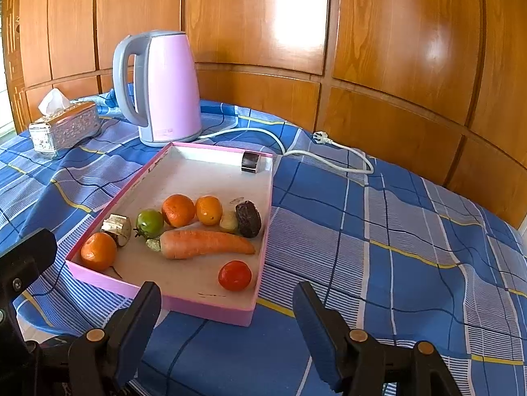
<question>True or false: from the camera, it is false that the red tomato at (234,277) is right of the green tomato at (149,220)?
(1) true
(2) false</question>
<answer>(2)</answer>
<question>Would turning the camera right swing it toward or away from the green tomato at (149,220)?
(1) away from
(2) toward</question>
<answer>(1)</answer>
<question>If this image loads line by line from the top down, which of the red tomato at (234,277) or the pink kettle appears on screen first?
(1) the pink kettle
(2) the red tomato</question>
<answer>(1)</answer>
